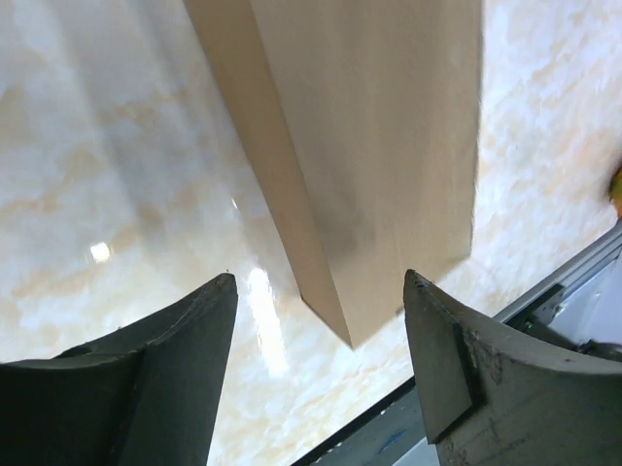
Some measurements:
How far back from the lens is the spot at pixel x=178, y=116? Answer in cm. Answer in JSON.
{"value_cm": 14.5}
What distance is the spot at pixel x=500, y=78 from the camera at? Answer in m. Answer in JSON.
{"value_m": 0.249}
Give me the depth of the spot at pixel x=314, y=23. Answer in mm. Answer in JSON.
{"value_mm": 108}
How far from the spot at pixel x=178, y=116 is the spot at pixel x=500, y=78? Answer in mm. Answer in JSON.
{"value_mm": 212}
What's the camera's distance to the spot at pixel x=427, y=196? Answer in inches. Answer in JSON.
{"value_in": 6.7}
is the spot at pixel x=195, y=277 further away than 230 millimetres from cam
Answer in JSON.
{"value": false}
